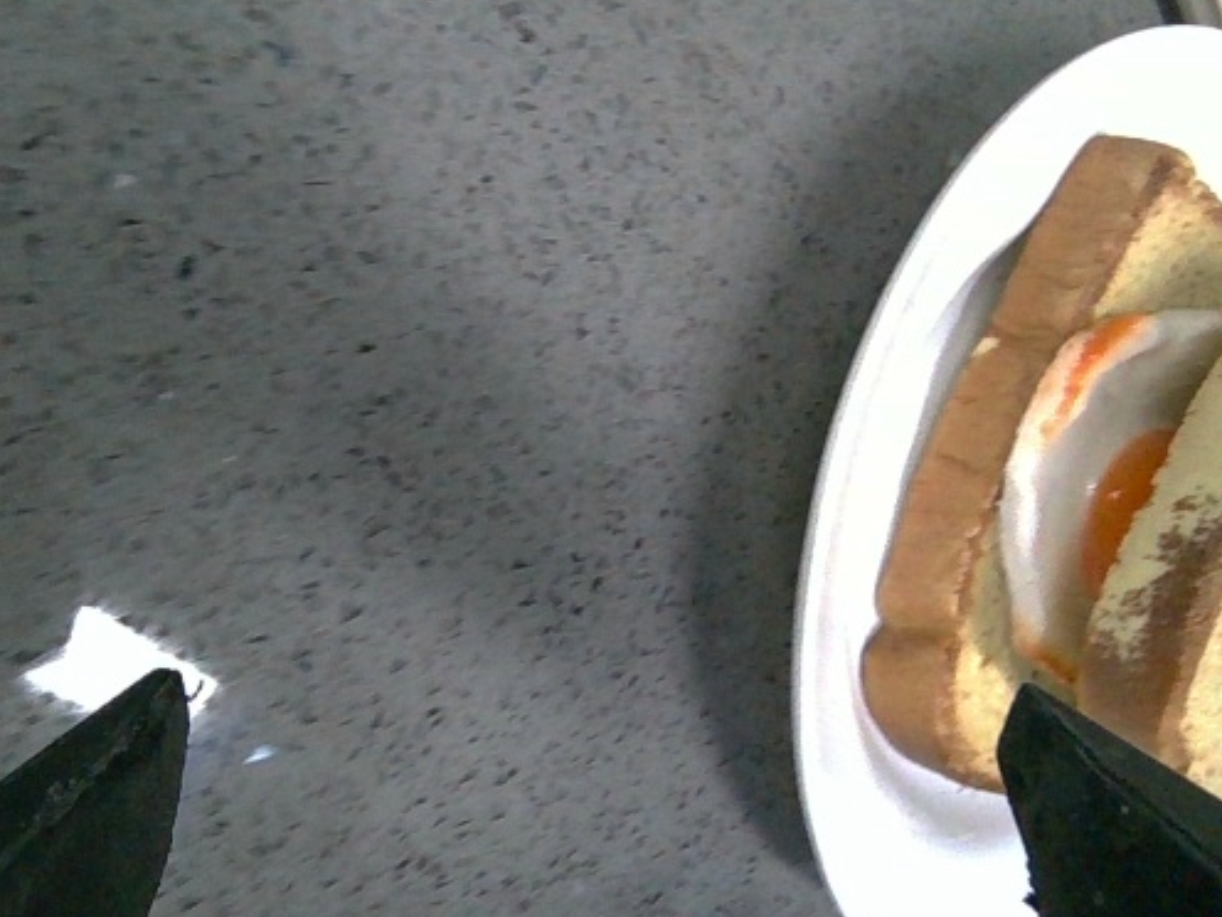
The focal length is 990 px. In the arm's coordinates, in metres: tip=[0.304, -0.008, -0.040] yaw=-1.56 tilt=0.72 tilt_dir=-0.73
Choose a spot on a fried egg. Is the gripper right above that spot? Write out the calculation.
Fried egg: pixel (1095, 457)
Going straight down, the gripper lands at: (341, 634)
Gap right in the image ≈ 0.143 m
Gap up in the image ≈ 0.034 m
Image right, in the arm's axes = (cos(yaw), sin(yaw)) = (cos(-1.56), sin(-1.56)) = (0.011, -1.000)
Image up, in the arm's axes = (-sin(yaw), cos(yaw)) = (1.000, 0.011)
Move = gap right * image right + gap up * image up = 0.143 * (0.011, -1.000) + 0.034 * (1.000, 0.011) = (0.036, -0.143) m
Goal = tip + move = (0.304, -0.008) + (0.036, -0.143) = (0.340, -0.151) m
Length of the move = sqrt(0.036^2 + (-0.143)^2) = 0.147 m
Lined up (within 0.02 m)? 0.147 >= 0.02, so no
